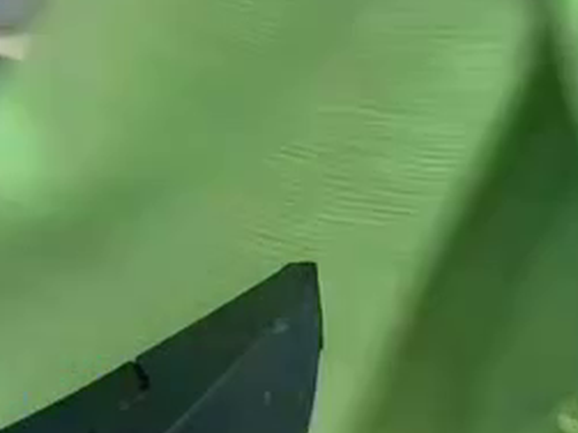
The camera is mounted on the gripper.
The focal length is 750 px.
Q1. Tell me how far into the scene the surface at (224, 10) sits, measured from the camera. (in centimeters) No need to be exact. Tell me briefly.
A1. The z-distance from the camera to the surface at (224, 10) is 15 centimeters.

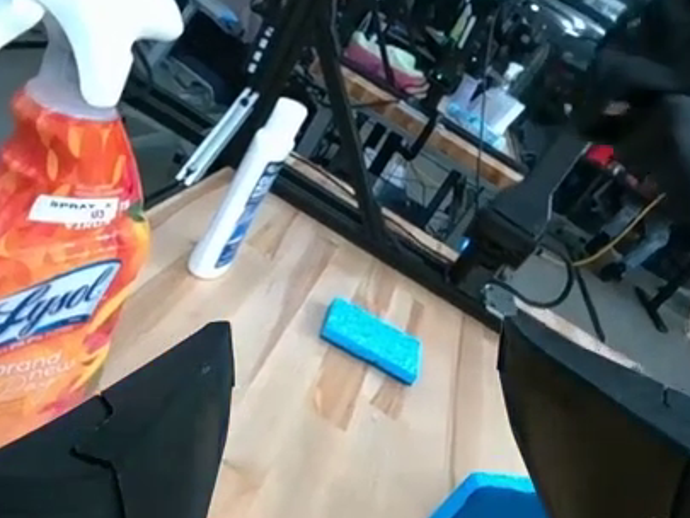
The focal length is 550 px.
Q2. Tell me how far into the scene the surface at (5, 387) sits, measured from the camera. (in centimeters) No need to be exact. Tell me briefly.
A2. The z-distance from the camera to the surface at (5, 387) is 27 centimeters.

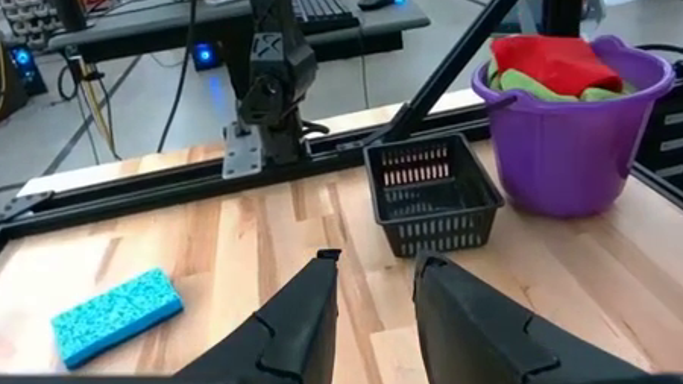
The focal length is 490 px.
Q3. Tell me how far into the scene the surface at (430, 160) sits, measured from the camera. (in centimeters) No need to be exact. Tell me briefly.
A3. The z-distance from the camera to the surface at (430, 160) is 56 centimeters.

